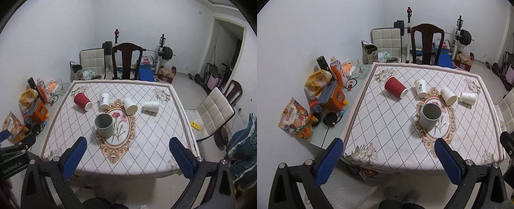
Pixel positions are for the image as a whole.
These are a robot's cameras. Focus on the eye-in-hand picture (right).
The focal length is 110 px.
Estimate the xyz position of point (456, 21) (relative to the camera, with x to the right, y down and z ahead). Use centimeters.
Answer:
(144.8, -171.0, 144.4)

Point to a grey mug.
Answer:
(429, 115)

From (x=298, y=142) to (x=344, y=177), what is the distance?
347 mm

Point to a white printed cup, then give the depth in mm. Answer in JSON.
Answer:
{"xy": [421, 88], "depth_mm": 561}

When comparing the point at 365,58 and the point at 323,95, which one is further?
the point at 365,58

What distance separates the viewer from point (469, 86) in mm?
605

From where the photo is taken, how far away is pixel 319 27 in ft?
1.61

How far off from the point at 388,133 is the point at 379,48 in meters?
1.31

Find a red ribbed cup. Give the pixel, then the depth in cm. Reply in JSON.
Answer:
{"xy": [395, 90], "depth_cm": 57.2}

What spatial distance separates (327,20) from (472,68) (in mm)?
2705

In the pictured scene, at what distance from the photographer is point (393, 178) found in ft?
3.04

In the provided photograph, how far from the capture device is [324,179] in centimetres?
6.5

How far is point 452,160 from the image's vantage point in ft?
0.23

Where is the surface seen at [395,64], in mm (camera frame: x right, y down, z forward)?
(78, -307, 810)

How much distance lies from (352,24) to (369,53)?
0.39 m

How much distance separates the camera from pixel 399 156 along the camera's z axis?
422mm

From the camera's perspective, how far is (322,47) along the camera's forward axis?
0.58 m

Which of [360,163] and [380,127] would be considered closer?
[360,163]

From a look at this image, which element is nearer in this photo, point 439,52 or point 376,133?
point 376,133

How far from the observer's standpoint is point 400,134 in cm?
48.1

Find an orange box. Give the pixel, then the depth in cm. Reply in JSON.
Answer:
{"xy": [333, 99], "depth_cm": 52.2}
